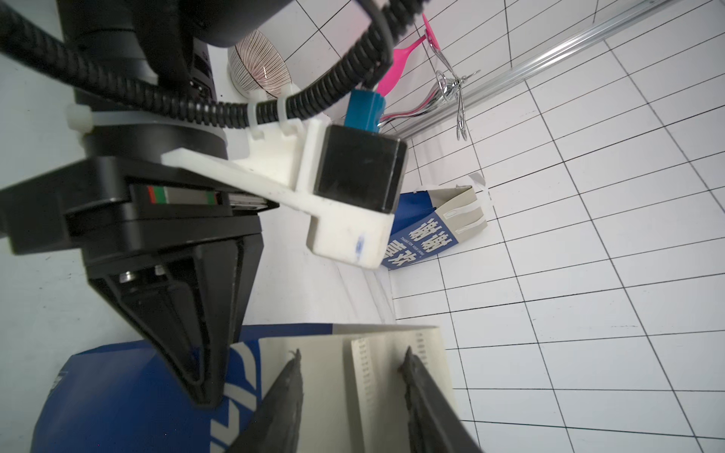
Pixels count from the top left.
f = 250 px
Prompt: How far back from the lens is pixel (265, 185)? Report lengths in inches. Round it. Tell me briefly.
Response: From the viewpoint of this photo, pixel (265, 185) is 4 inches away.

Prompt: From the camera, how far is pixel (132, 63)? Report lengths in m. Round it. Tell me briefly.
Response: In this image, the depth of pixel (132, 63) is roughly 0.11 meters.

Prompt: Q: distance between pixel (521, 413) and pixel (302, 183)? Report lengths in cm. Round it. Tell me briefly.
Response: Pixel (521, 413) and pixel (302, 183) sit about 67 centimeters from each other.

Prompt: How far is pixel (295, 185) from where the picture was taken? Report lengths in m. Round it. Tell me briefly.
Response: From where the picture was taken, pixel (295, 185) is about 0.10 meters away.

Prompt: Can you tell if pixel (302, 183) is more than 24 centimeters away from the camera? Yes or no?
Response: no

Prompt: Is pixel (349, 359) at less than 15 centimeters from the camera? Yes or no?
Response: yes

